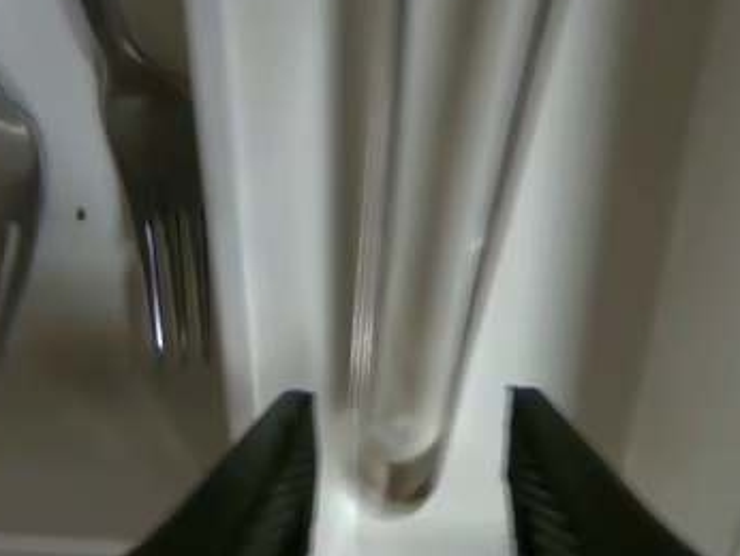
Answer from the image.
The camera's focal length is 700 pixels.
[request] Is the thin metal utensil at <146, 99> positioned less than 4cm from the arm's fingertips?
[reply] Nope.
